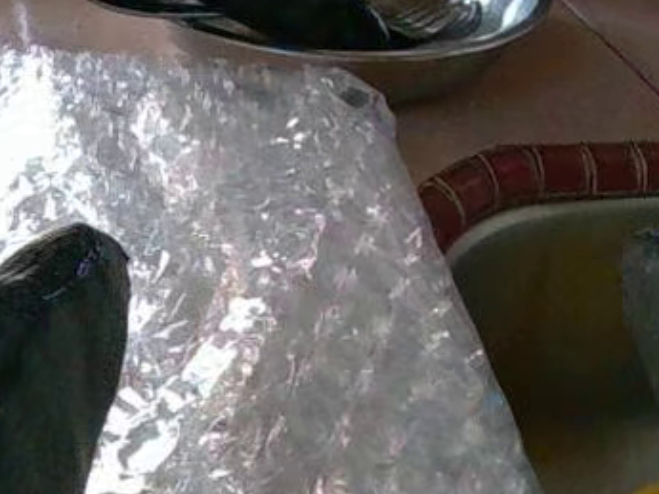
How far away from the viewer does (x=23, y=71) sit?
0.202m

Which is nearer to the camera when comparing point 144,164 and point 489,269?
point 144,164

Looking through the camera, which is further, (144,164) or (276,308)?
(144,164)

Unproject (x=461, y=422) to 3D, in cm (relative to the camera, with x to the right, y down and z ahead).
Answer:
(2.3, 3.1, 13.5)

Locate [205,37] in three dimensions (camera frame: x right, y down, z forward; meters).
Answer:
(-0.042, -0.072, 0.259)

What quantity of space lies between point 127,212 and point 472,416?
0.088 m

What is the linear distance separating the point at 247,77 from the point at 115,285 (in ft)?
0.451

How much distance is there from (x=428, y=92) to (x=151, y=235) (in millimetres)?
139

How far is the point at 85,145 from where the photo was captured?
188 mm

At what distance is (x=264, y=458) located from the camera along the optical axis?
0.413ft

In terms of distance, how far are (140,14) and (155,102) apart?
50 mm

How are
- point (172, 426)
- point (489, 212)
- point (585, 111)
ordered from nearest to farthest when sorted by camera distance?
1. point (172, 426)
2. point (489, 212)
3. point (585, 111)

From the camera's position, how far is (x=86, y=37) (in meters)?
0.299

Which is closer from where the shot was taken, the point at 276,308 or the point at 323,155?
the point at 276,308

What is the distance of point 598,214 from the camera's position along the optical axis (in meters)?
0.258

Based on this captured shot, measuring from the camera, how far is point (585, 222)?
0.258 meters

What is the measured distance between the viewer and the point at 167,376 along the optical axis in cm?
13.7

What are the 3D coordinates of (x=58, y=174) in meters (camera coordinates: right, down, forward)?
(-0.063, -0.017, 0.178)

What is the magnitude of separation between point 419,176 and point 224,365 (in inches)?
4.70

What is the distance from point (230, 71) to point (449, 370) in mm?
121

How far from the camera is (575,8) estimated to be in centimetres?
36.0

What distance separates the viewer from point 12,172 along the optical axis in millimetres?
176

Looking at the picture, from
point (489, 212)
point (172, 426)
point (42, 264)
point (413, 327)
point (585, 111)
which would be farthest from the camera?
point (585, 111)
